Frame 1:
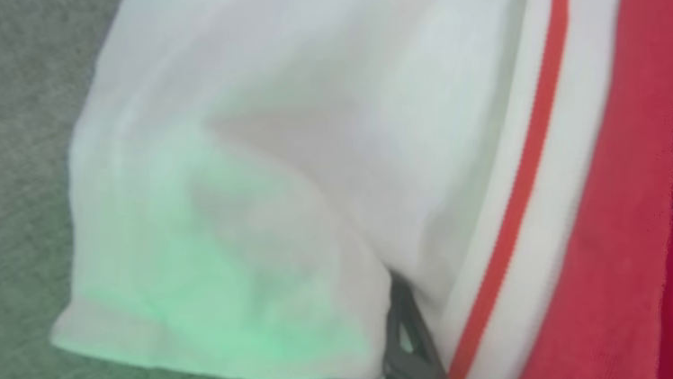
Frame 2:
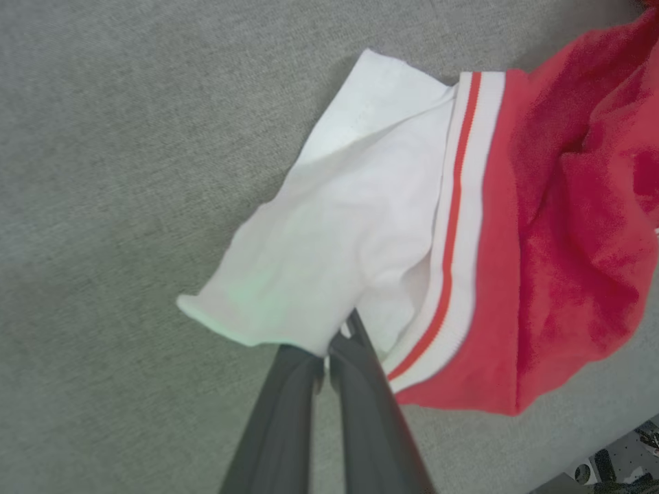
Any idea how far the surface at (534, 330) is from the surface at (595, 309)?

about 2.5 centimetres

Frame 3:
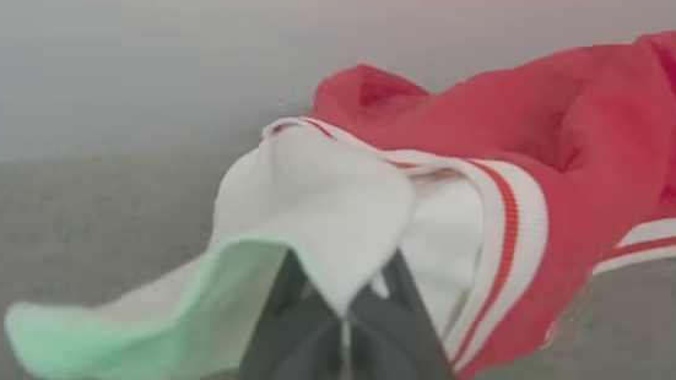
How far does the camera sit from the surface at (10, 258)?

about 24.4 centimetres

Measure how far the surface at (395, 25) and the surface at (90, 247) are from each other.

about 28.2 centimetres

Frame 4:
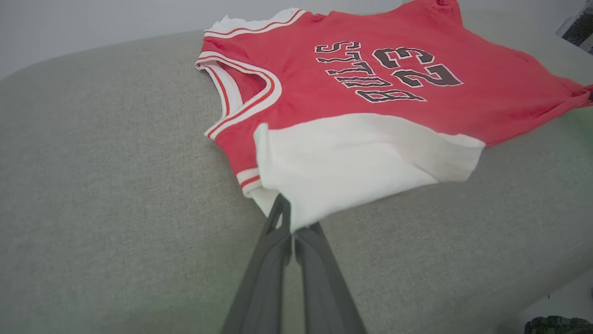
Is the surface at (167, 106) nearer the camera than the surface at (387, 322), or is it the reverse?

the surface at (387, 322)

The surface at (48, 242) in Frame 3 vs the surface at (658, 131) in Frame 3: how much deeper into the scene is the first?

about 4.5 centimetres

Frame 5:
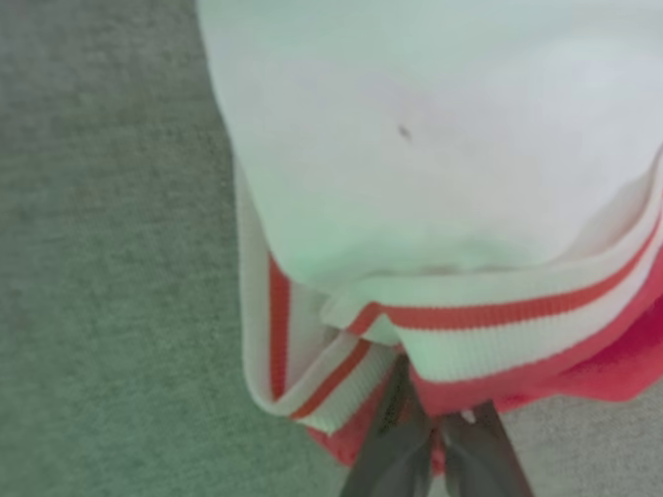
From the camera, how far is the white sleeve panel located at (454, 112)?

about 7.9 centimetres

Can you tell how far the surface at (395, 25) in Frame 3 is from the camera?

about 44.1 centimetres

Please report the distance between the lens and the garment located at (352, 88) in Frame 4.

about 24.5 centimetres

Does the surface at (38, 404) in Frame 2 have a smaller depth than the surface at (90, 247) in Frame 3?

yes

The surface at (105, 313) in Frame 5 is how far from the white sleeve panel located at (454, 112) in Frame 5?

about 6.4 centimetres

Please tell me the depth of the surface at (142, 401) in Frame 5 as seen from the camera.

about 9.0 centimetres

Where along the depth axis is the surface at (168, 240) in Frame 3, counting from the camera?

about 24.9 centimetres

